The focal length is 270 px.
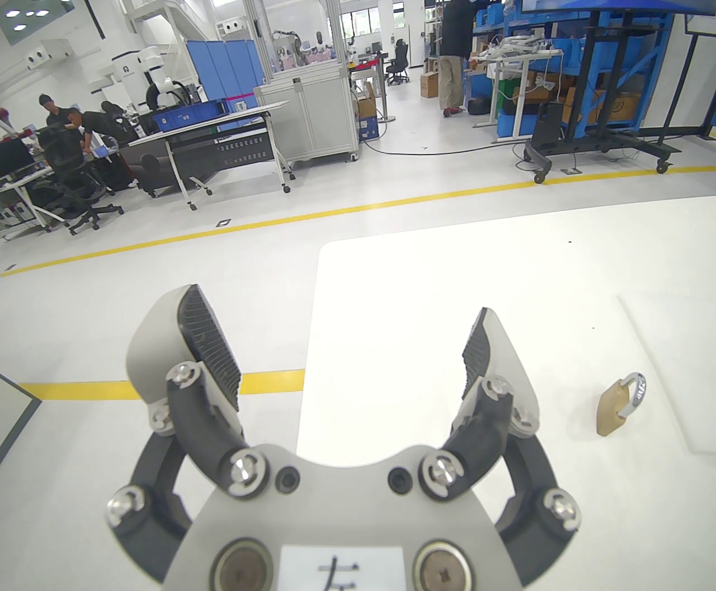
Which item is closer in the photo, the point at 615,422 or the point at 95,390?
the point at 615,422

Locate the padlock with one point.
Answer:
(616, 409)

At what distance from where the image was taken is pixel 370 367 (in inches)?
12.46

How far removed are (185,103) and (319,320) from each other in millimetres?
3493

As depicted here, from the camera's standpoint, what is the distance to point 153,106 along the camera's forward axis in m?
2.630

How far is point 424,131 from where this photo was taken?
125.01 inches

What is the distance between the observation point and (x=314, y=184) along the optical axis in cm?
256.1

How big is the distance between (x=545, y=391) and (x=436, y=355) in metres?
0.113

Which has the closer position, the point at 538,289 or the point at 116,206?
the point at 538,289

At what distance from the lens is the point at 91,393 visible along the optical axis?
4.031 ft

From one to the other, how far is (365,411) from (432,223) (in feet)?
5.582

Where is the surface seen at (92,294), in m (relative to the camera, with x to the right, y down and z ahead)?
(-1.877, -0.013, 1.860)

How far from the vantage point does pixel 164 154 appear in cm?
279.0

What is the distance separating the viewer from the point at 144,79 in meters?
2.558

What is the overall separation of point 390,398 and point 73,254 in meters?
3.509

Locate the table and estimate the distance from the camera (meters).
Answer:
(448, 278), 0.394 meters

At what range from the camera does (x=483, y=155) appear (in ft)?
7.878

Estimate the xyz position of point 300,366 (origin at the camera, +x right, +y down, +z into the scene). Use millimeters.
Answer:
(-205, 305, 1155)

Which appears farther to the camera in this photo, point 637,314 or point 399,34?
point 399,34
